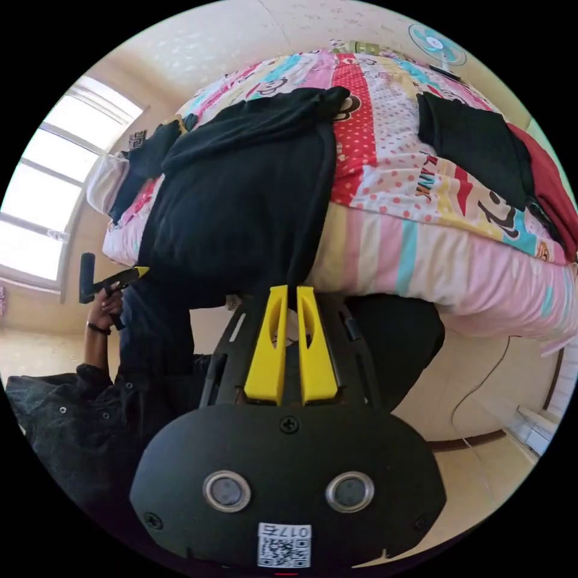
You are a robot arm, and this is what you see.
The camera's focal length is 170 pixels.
The estimated depth of pixel <355, 265> from the camera is 7 inches.
The z-distance from the camera to pixel <327, 221> is 7 inches.
Depth-wise, pixel <394, 298> exceeds pixel <274, 431> by 6 inches.
